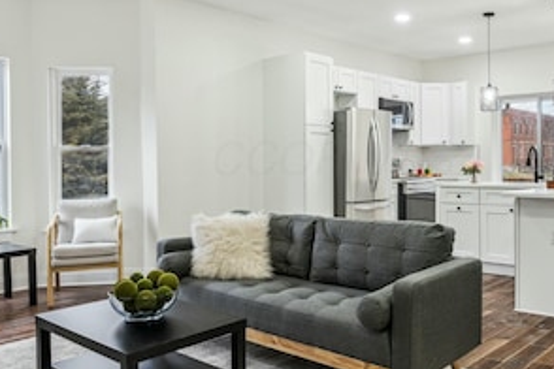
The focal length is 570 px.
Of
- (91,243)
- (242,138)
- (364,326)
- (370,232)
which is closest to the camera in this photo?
(364,326)

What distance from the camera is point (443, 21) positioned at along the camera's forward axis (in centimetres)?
620

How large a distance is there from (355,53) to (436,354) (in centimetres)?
545

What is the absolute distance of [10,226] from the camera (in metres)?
5.49

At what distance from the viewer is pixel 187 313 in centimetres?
284

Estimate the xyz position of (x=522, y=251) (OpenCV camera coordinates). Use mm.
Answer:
(1889, 510, 4198)

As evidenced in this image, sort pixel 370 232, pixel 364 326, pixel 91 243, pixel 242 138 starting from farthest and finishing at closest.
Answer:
pixel 242 138
pixel 91 243
pixel 370 232
pixel 364 326

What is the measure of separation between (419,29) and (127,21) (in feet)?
10.8

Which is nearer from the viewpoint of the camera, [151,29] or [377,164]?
[151,29]

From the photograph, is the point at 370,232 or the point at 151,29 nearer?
the point at 370,232

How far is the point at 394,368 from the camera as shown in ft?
8.43

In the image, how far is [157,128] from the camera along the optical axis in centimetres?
540

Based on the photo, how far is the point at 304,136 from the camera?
231 inches

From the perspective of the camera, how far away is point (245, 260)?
3.71 metres

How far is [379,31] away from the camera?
6716 mm

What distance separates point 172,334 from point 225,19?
4.17 m

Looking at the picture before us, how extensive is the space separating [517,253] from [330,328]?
214 centimetres

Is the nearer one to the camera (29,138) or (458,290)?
(458,290)

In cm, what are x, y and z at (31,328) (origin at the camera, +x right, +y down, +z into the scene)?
(-174, 102, 432)

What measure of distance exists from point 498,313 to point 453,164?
427cm

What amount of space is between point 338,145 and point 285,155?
63 centimetres

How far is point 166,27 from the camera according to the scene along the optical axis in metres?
5.45

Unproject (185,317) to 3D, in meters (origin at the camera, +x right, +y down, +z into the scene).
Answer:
(-0.42, 0.62, 2.76)
